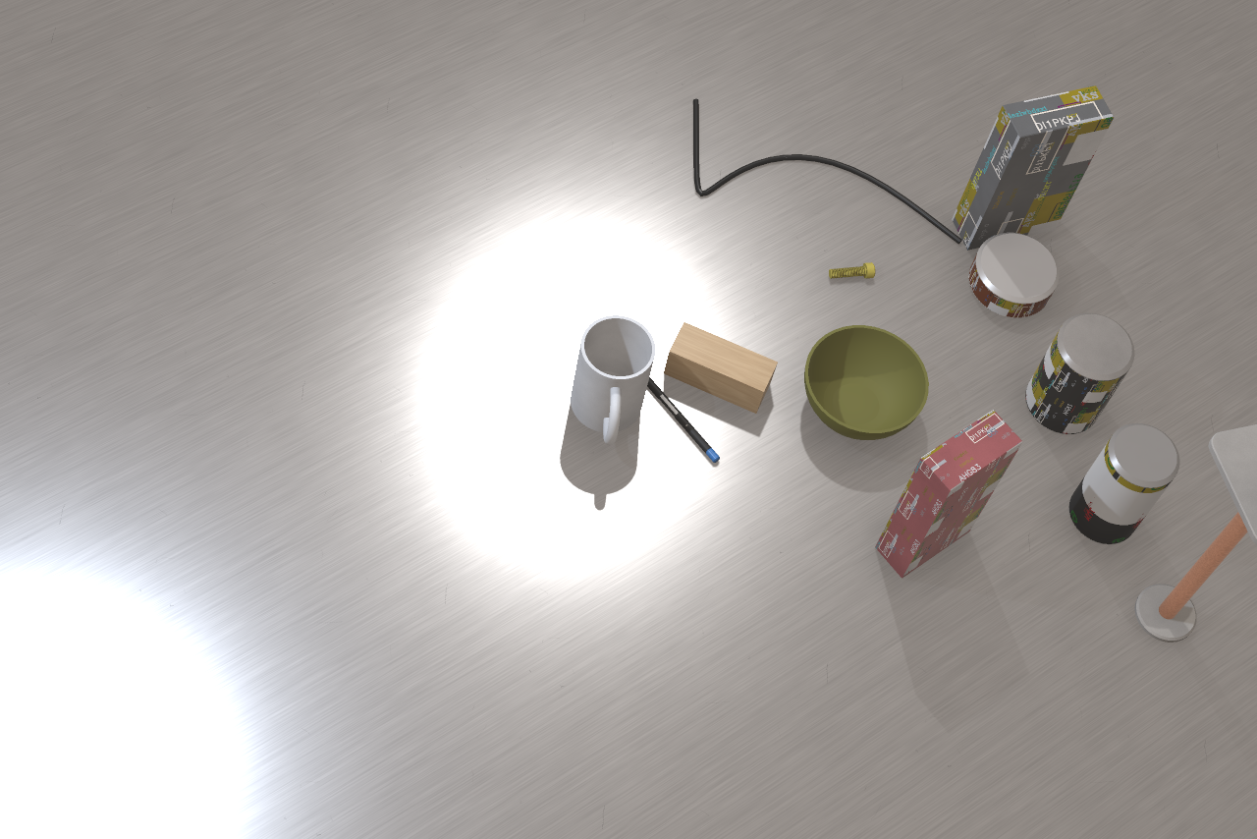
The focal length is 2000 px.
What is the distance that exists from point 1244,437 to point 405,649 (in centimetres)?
73.1

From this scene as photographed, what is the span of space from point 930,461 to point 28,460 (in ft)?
2.616

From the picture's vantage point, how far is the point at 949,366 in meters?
1.961

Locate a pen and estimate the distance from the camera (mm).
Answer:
(683, 420), 1885 mm

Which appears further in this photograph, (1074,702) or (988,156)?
(988,156)

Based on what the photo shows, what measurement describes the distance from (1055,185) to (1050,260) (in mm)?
76

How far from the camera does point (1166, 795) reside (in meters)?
1.763

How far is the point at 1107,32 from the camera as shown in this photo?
220.8cm

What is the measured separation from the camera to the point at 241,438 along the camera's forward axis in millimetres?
1828

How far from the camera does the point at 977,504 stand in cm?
180.1

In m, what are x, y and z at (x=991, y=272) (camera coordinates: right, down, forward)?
(0.359, -0.145, 1.981)

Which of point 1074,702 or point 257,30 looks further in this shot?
point 257,30

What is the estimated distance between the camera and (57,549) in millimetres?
1751

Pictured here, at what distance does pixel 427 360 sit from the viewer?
189.3 cm

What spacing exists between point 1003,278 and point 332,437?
0.675 meters

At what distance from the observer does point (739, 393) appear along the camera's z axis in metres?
1.891

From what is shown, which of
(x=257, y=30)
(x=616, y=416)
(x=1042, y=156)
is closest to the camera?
(x=616, y=416)

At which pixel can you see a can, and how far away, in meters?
(1013, 275), 1.983 meters

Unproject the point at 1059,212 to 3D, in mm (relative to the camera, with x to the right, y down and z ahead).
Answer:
(437, -210, 2031)
